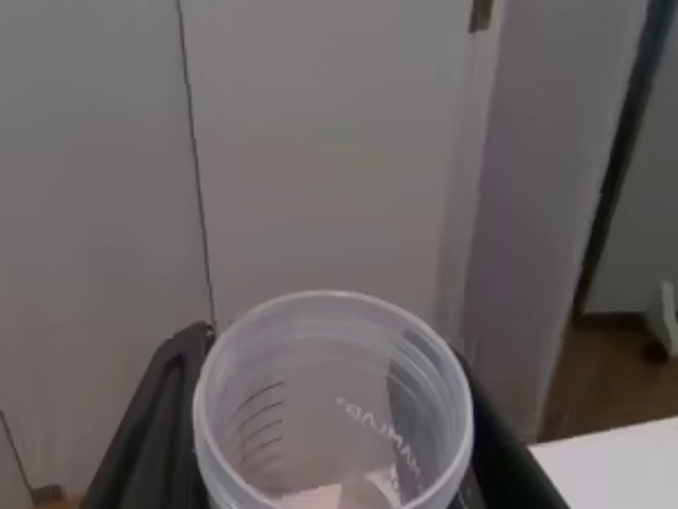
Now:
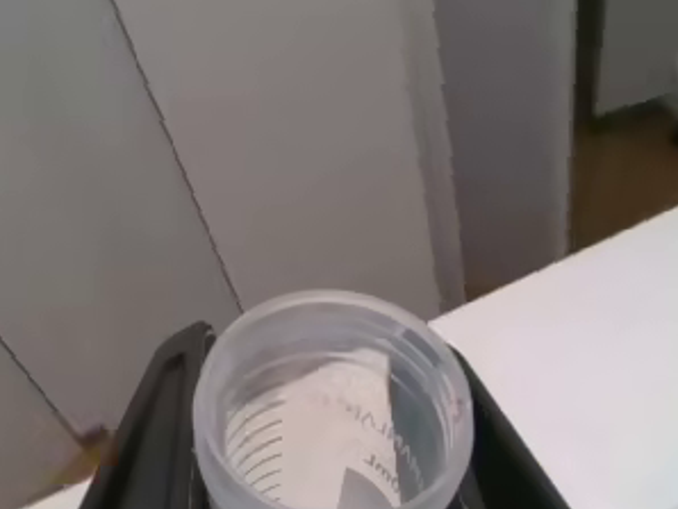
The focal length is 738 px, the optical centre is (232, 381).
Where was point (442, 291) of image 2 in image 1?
hidden
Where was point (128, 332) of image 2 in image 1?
[111, 396]
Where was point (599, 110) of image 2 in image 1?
[587, 310]
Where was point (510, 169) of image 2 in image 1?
[504, 340]
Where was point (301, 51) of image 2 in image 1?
[352, 187]
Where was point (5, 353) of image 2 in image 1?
out of view
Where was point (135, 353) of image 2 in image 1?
[111, 418]
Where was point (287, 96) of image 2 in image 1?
[327, 222]
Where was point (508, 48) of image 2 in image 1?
[528, 235]
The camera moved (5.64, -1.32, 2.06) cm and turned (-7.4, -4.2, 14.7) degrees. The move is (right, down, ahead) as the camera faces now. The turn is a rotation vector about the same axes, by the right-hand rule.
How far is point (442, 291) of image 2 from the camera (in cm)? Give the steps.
In image 1: hidden, so can't triangulate
Depth ≈ 112.0 cm
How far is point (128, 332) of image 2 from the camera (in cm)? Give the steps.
In image 1: (111, 396)
Lens distortion: small
Corrected for the turn = (111, 396) rotated by (7.4, 4.2, -14.7) degrees = (161, 325)
Disparity in x = 161 − 128 = 33 px
Pixels from centre = 161 − 232 = -71 px
Depth = (focal length × move right − pixels from centre × move ahead) / disparity = (738 × 5.64 − (-71) × 2.06) / 33 = (4162.32 − (-146.26)) / 33 = 4308.58 / 33 = 130.6 cm
